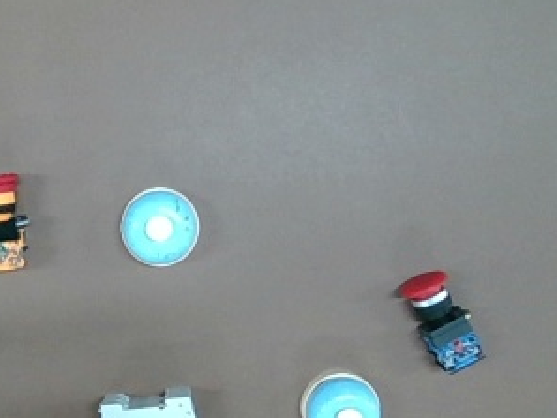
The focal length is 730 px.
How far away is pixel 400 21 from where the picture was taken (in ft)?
2.024

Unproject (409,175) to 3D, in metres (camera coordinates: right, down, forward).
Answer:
(0.104, -0.026, 0.621)

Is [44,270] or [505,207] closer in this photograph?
[44,270]

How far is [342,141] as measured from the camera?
61.4 cm

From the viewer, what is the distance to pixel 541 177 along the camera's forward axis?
0.634 metres

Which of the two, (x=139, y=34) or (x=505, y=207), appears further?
(x=505, y=207)

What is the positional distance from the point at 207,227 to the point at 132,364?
13.2 cm

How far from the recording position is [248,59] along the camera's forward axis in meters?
0.602

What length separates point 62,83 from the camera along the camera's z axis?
0.583 meters

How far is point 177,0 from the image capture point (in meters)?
0.594

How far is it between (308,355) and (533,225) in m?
0.211

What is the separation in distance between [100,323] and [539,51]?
41.6 cm

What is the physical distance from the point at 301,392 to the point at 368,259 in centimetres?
12.5

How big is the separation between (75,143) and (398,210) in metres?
0.270

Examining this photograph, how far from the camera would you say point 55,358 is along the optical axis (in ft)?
1.919

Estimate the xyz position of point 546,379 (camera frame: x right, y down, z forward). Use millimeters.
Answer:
(222, 144, 638)

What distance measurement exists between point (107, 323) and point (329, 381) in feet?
0.622

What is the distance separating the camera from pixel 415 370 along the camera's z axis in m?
0.625

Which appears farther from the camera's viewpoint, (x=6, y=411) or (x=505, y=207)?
(x=505, y=207)

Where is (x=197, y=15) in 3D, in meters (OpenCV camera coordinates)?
(-0.066, -0.154, 0.596)

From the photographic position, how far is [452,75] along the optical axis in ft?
2.045
